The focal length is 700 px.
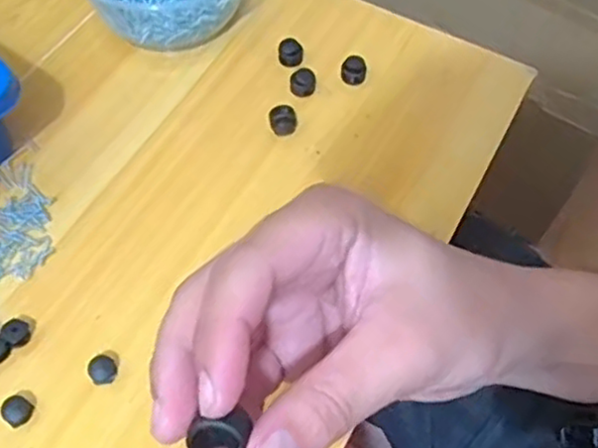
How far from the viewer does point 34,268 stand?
0.393 m

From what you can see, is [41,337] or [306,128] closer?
[41,337]

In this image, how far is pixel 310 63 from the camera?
48.0cm

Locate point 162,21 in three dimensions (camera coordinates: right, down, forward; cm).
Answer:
(-9.1, -13.4, 46.3)

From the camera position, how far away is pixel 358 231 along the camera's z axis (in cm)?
22.1

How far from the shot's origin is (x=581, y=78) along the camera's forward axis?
759 mm

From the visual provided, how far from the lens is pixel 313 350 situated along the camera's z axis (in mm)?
248

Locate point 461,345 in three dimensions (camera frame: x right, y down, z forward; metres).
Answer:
(0.050, 0.037, 0.212)

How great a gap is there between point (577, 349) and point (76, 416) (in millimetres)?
238

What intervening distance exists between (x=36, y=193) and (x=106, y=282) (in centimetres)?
7.9

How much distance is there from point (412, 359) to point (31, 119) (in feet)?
1.114

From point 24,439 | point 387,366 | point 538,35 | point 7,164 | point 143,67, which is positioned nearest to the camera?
point 387,366

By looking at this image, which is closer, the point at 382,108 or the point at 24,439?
the point at 24,439

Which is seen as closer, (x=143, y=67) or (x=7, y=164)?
(x=7, y=164)

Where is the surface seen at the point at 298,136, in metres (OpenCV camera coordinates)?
(-0.001, -0.056, 0.446)

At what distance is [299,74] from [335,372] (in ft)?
0.976

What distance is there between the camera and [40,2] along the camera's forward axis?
1.669 feet

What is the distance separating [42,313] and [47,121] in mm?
138

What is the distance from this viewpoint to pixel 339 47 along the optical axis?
486 millimetres

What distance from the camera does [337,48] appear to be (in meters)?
0.485

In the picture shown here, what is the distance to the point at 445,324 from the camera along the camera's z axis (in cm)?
20.9

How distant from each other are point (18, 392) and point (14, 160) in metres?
0.152

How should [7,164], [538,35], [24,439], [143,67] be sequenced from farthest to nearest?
1. [538,35]
2. [143,67]
3. [7,164]
4. [24,439]
